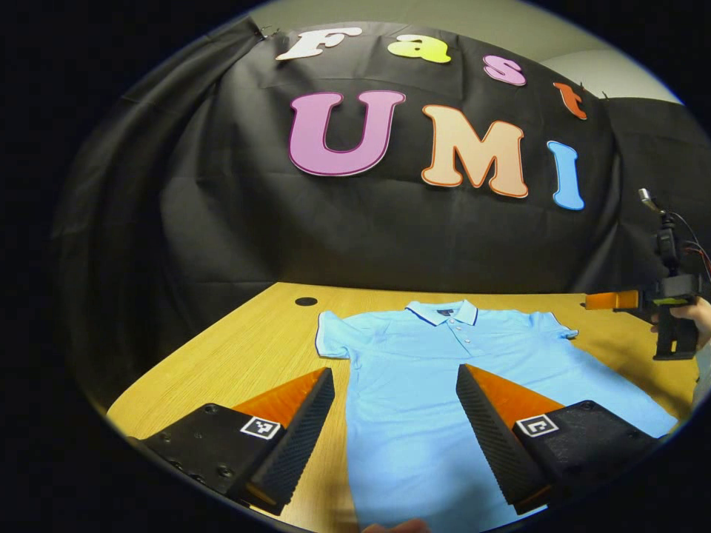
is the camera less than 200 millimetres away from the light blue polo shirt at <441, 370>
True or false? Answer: false
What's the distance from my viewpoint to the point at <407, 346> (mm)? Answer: 347
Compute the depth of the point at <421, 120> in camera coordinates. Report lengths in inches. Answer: 20.0
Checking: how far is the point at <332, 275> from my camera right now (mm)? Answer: 637
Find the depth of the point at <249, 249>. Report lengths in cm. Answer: 63.1
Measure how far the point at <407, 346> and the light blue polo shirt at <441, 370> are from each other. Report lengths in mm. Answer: 80
